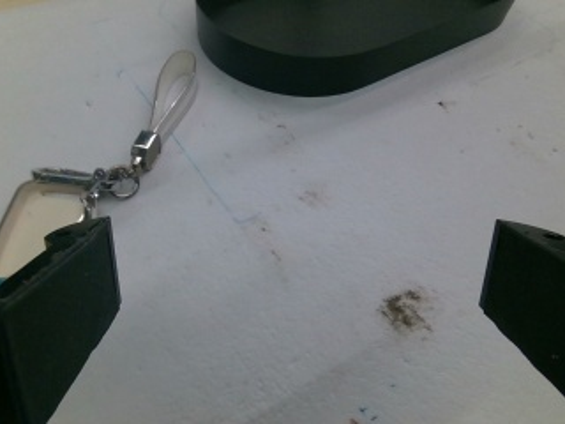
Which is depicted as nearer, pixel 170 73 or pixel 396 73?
pixel 170 73

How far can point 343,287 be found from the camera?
0.181m

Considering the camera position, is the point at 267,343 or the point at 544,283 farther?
the point at 267,343

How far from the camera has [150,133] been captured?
203mm

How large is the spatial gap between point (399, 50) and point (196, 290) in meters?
0.209

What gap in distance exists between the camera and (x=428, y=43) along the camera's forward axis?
0.281 m

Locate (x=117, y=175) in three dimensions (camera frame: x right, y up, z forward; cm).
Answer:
(-8.3, 1.8, 18.8)

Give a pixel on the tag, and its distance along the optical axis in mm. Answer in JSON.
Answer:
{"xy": [32, 219], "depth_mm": 179}

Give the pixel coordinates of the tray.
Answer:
[346,45]

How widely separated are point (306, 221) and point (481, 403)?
0.354 feet

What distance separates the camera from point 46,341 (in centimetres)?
6.2

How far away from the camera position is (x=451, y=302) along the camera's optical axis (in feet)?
0.601

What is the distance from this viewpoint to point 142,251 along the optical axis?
179 millimetres

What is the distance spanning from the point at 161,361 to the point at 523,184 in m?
0.221

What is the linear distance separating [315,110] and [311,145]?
32 mm

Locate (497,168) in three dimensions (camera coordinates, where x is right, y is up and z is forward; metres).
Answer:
(0.130, 0.026, 0.238)

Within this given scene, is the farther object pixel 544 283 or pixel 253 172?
pixel 253 172

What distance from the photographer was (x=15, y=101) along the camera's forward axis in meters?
0.226

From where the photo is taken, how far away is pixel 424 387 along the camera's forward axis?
0.523ft
